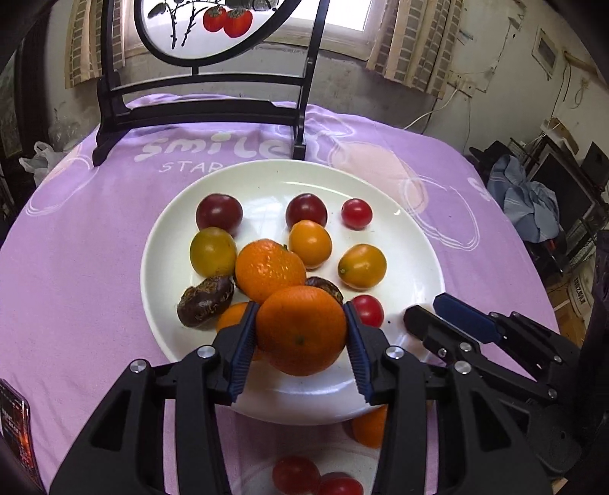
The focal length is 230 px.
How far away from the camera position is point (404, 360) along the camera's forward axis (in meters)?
0.07

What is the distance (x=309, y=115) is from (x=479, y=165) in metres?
1.00

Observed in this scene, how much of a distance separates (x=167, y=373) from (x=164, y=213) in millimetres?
148

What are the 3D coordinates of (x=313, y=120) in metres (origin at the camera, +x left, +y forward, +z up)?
(-0.023, 0.401, 0.251)

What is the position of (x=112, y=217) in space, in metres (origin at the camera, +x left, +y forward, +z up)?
(0.210, 0.196, 0.037)

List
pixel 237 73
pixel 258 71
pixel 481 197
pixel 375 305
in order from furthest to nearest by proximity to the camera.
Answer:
pixel 258 71 > pixel 481 197 > pixel 237 73 > pixel 375 305

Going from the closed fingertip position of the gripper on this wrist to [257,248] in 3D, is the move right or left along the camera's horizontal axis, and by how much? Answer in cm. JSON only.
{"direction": "left", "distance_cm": 2.4}

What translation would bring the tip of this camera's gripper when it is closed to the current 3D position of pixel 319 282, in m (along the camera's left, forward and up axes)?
(-0.014, 0.035, 0.012)

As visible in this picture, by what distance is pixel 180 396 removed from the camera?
53 millimetres

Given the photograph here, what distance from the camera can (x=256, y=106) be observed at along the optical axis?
0.31 m

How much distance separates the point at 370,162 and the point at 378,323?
26.1 centimetres

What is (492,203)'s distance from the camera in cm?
35.7

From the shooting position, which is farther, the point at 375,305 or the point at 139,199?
the point at 139,199

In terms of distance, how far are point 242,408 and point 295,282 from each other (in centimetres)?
7.8

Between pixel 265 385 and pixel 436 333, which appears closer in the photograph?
pixel 436 333

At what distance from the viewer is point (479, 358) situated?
0.08 metres

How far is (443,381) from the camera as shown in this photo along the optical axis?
63 millimetres

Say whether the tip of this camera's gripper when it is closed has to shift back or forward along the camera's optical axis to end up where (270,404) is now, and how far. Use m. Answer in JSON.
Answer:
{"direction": "back", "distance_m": 0.020}

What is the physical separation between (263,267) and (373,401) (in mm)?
87

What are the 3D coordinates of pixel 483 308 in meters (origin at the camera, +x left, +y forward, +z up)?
(-0.215, 0.208, -0.068)

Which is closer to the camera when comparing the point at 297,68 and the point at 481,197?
the point at 481,197

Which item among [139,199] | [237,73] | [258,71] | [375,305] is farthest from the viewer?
[258,71]

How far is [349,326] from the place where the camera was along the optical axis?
100 mm

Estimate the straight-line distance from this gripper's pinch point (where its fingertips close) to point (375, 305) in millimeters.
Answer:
59

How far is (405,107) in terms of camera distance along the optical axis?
2.727 feet

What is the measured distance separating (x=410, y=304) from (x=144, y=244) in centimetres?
25.3

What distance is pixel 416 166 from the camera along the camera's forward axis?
35.4 centimetres
